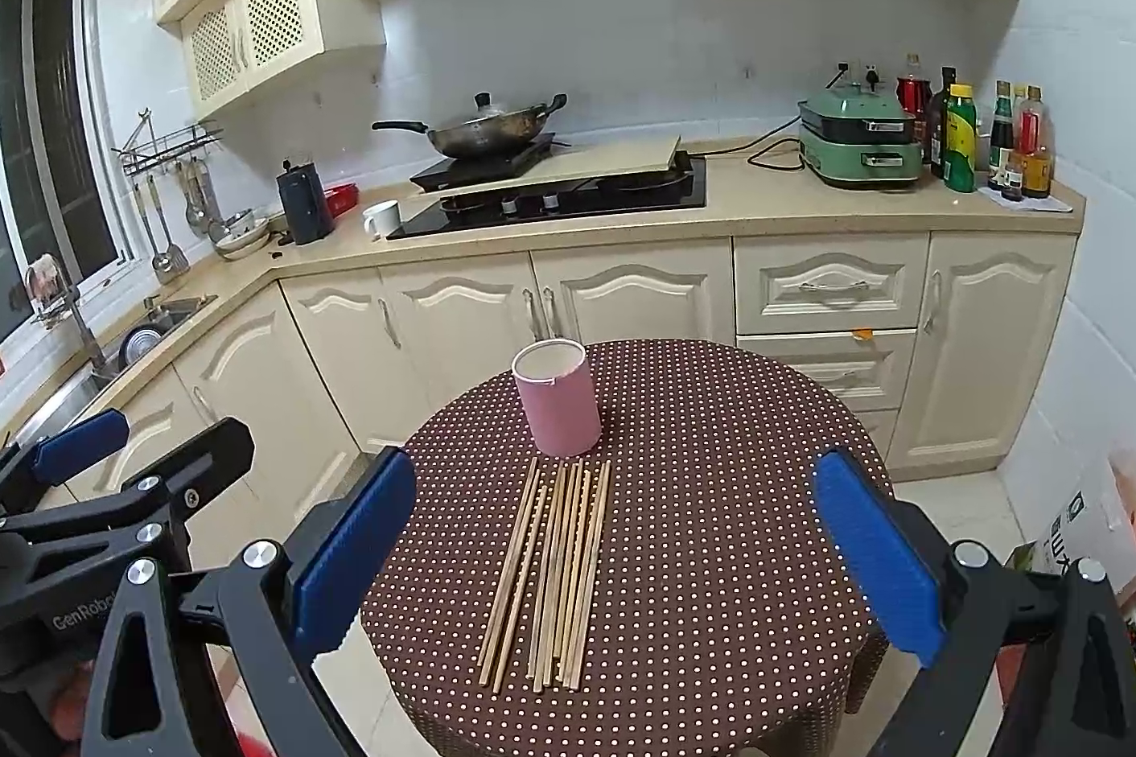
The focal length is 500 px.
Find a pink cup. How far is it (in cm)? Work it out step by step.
Location: (556, 435)
Opposite edges: (543, 341), (574, 455)
Size in pixels = sqrt((574 - 543)**2 + (455 - 341)**2) = 118 px
True size ~ 12.8 cm
Distance = focal length * true size / size in pixels = 500 * 12.8 / 118 = 54.2 cm
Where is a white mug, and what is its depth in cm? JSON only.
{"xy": [381, 217], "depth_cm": 107.8}
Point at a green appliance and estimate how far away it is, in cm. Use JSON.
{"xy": [859, 137], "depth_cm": 84.7}
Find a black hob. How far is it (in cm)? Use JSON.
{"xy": [681, 185], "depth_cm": 106.3}
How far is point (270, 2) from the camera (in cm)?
96.8
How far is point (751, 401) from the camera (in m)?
0.56
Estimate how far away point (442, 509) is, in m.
0.47
